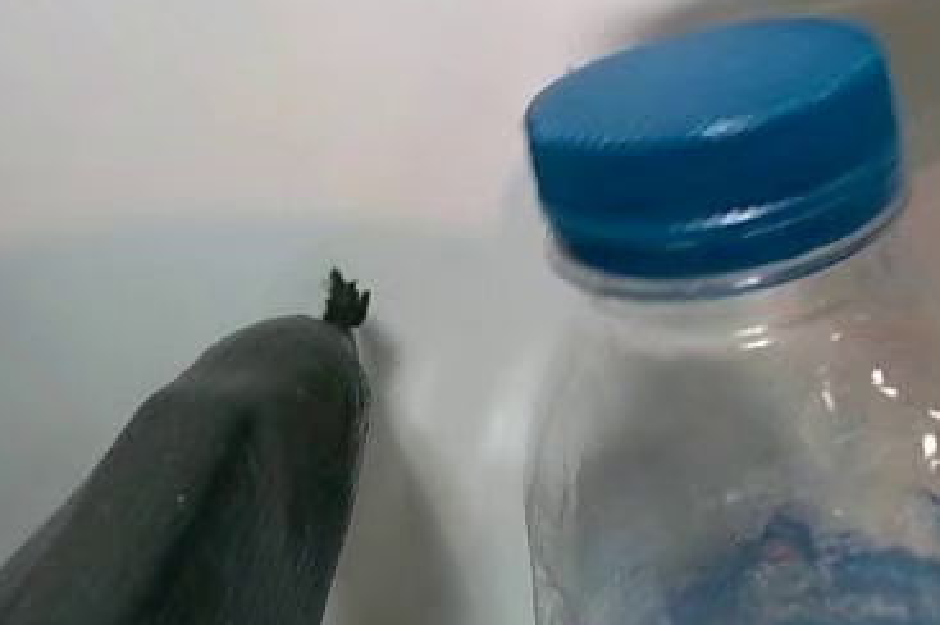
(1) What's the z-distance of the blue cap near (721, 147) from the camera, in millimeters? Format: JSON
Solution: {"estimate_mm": 70}
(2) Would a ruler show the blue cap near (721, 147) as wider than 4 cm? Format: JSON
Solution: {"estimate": false}
